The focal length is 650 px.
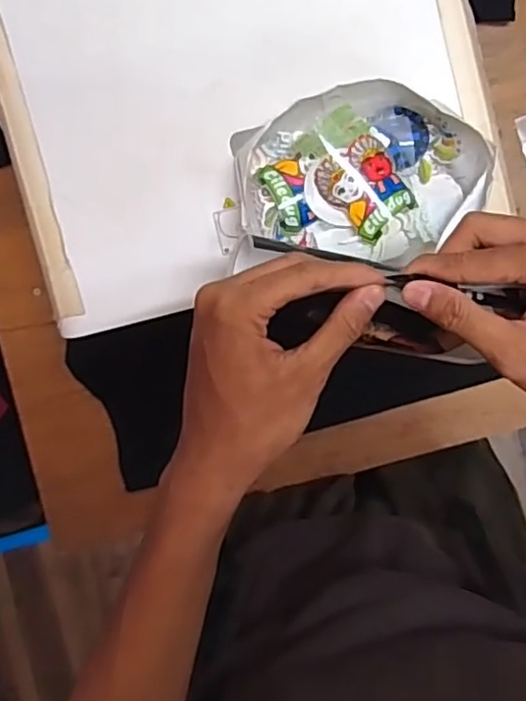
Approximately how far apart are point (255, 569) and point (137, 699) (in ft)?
0.569

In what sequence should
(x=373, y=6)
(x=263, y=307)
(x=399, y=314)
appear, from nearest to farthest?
(x=263, y=307) < (x=399, y=314) < (x=373, y=6)

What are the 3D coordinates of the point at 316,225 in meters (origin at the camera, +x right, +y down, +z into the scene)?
(0.043, -0.101, 0.512)

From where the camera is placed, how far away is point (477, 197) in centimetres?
48.1

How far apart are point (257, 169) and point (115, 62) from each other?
0.143 meters

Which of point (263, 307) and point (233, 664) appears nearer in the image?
point (263, 307)

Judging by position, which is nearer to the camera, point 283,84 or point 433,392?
point 283,84

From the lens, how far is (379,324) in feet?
1.285

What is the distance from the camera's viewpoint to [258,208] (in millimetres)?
520

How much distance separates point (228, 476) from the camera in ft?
1.123

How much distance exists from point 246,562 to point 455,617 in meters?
0.179

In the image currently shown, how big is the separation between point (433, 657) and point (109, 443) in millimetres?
433

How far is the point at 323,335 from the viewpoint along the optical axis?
345mm

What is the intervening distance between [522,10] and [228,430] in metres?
0.600

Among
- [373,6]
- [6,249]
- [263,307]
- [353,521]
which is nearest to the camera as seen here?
[263,307]

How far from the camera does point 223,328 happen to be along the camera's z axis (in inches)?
12.94

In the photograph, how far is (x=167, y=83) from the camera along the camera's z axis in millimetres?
512

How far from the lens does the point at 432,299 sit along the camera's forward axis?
0.328 meters

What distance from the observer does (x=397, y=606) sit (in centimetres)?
43.2

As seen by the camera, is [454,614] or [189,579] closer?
[189,579]

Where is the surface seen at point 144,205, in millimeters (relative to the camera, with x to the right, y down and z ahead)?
(-97, -120, 533)

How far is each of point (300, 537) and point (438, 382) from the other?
10.13 inches

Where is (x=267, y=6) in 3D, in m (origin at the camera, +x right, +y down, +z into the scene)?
(0.003, -0.286, 0.505)
